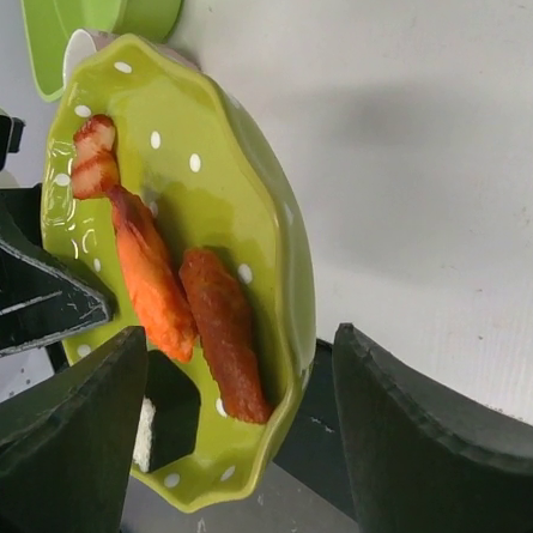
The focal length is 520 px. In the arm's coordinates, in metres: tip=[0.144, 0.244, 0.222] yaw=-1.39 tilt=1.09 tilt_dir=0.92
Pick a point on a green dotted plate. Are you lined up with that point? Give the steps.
Green dotted plate: at (200, 167)
Going straight down, the gripper lands at: (298, 322)
Error right in the image ≈ -0.045 m
Error up in the image ≈ 0.049 m
Image right, in the arm's axes = (cos(yaw), sin(yaw)) = (cos(-1.39), sin(-1.39)) = (0.180, -0.984)
Image up, in the arm's axes = (-sin(yaw), cos(yaw)) = (0.984, 0.180)
Move = error right × image right + error up × image up = -0.045 × (0.180, -0.984) + 0.049 × (0.984, 0.180) = (0.040, 0.053) m
New position = tip + move = (0.144, 0.244) + (0.040, 0.053) = (0.184, 0.297) m
Distance to move = √(0.040² + 0.053²) = 0.066 m
Lined up (within 0.02 m)? 0.066 ≥ 0.02, so no
